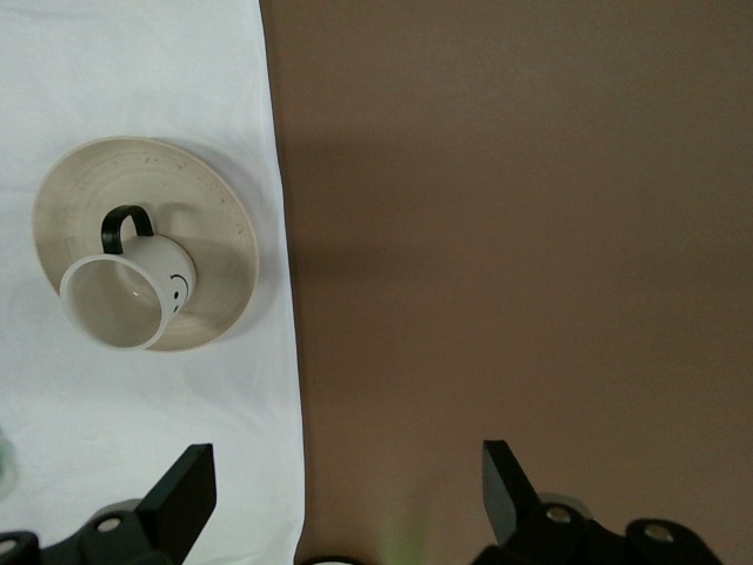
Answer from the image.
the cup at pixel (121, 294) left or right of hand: left
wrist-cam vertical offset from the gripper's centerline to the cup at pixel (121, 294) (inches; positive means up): 0.4
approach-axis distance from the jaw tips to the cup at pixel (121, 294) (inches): 13.0
